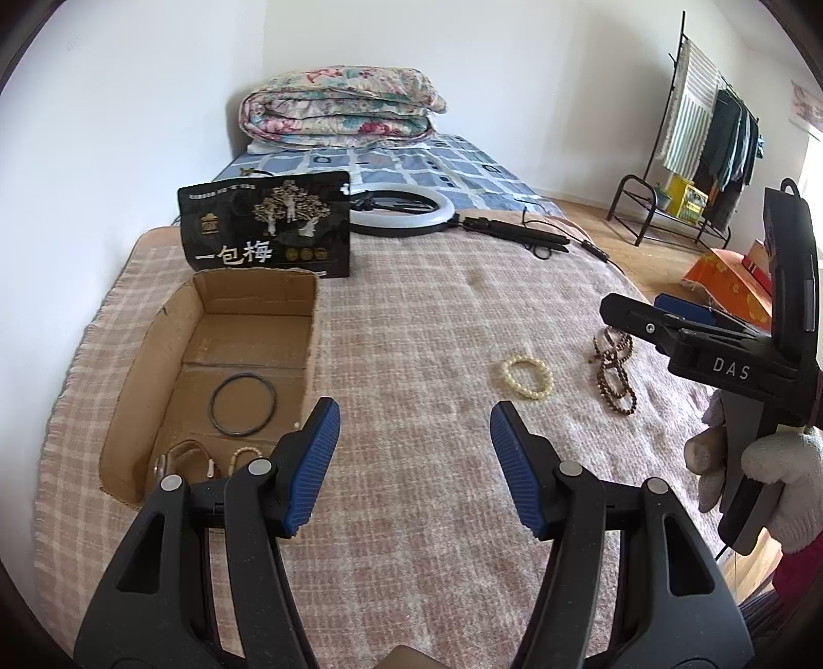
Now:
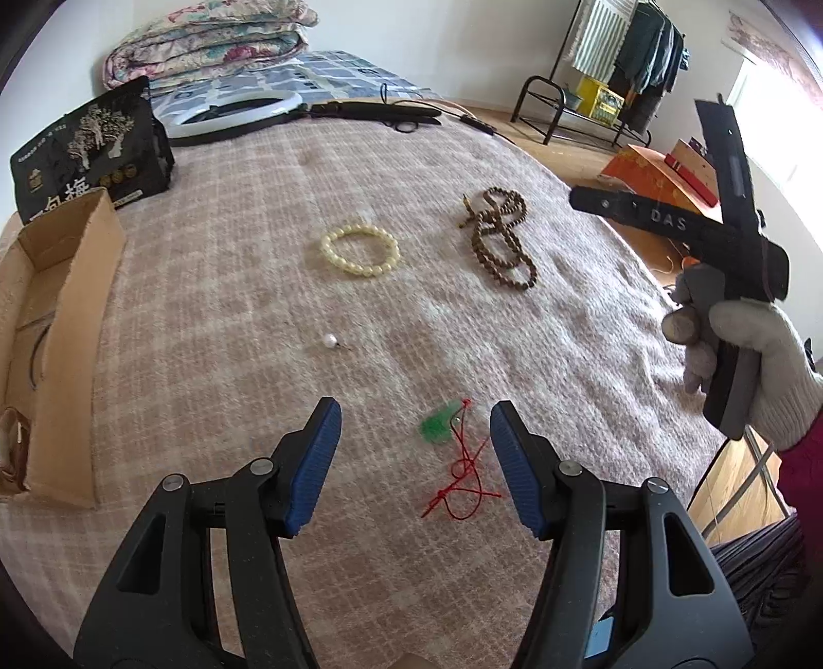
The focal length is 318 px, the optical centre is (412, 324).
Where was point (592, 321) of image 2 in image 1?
[667, 438]
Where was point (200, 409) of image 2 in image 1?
[421, 480]
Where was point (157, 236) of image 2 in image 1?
[355, 326]
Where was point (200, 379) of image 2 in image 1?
[421, 458]
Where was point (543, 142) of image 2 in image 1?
[635, 243]
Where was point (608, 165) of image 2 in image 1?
[691, 270]
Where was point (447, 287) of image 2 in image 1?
[581, 411]
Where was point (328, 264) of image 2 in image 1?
[507, 385]
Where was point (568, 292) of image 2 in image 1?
[654, 416]
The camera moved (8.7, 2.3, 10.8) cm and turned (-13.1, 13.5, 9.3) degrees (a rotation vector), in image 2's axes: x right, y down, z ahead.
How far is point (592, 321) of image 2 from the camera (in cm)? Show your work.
Same point in image 1: (667, 438)
Lens distortion: too large to triangulate
Estimated depth ≈ 24.9 cm
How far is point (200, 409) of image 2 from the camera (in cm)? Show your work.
Same point in image 1: (421, 480)
Lens distortion: too large to triangulate
Estimated depth ≈ 14.9 cm
